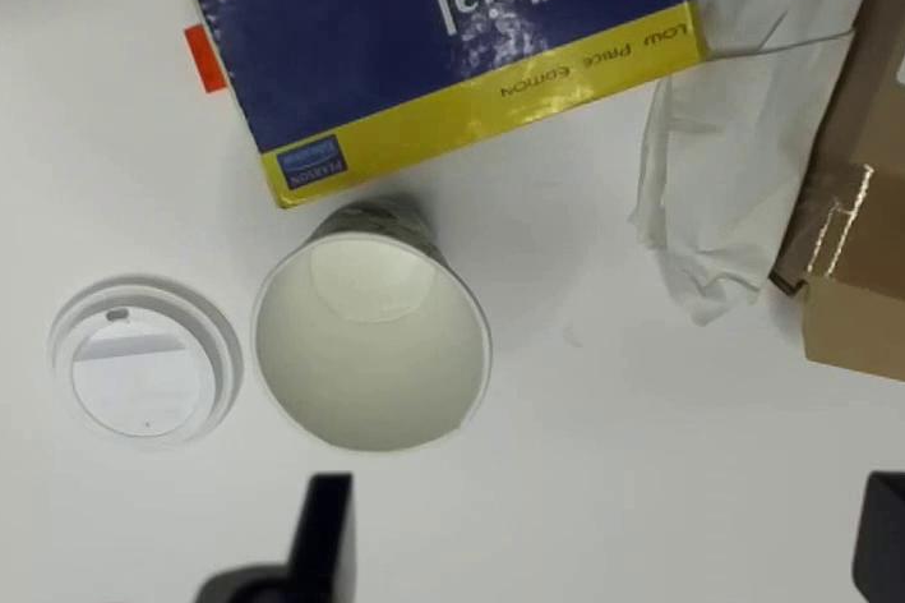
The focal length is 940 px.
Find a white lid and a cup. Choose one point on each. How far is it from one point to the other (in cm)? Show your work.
White lid: pixel (144, 345), depth: about 44.7 cm
Cup: pixel (372, 323), depth: about 44.5 cm
Offset across the image: about 10.9 cm
Depth offset = 44.7 - 44.5 = 0.2 cm
Distance = sqrt(offset across the image^2 + depth offset^2) = sqrt(10.9^2 + 0.2^2) = 10.9 cm
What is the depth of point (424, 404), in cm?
37.7
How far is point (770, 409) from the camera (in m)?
0.494
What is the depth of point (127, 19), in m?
0.396
